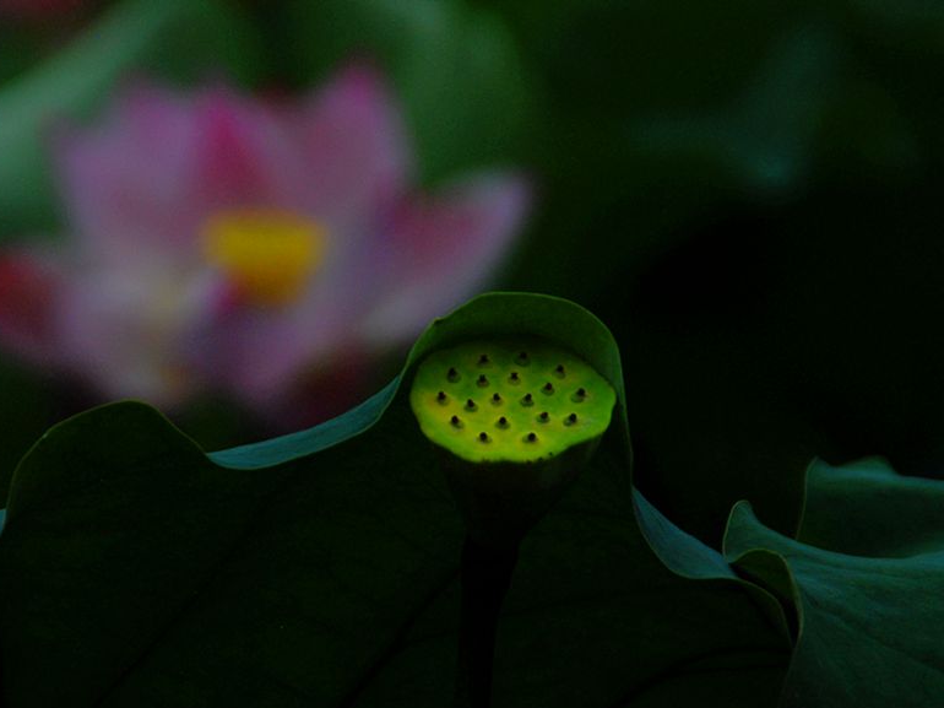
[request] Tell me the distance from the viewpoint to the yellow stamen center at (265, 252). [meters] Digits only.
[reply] 1.05
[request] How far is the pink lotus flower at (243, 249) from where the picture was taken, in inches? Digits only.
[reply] 42
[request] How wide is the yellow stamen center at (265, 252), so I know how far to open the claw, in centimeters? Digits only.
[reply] 5
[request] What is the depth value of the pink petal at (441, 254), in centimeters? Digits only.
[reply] 104
